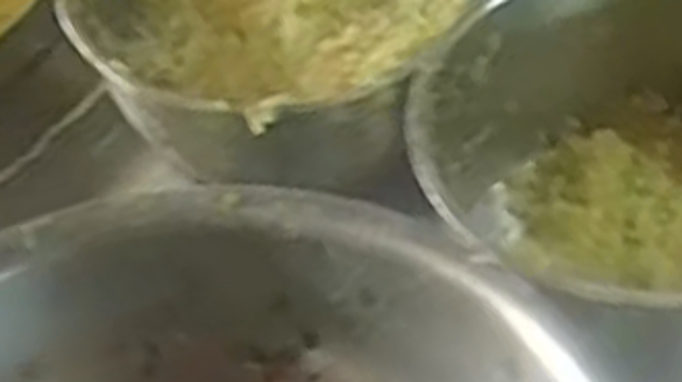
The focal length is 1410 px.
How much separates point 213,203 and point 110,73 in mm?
95

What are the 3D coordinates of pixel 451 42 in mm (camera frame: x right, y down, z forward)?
(54, -73, 691)

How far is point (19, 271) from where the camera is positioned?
0.659 m

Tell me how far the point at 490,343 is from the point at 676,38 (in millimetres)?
213

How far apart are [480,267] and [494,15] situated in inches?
6.32

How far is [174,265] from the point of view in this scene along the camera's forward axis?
2.154 ft

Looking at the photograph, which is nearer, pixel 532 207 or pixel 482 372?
pixel 482 372

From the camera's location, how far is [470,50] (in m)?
0.701

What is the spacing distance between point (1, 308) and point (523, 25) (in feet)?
0.927

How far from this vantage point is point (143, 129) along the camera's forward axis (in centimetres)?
72.4

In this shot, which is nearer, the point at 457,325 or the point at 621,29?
the point at 457,325

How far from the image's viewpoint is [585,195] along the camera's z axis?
72.4cm

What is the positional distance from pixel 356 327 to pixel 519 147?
0.493 feet

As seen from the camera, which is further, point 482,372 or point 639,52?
point 639,52

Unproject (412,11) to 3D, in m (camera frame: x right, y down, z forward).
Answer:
(0.036, -0.090, 0.707)

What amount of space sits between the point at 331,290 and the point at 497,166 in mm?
138

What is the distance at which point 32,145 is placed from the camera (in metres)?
0.783

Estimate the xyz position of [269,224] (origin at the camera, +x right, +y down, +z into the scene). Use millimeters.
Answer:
(-32, 15, 636)

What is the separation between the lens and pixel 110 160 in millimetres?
758

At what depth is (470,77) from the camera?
0.687 metres

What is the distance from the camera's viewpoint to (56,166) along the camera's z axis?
78.0cm
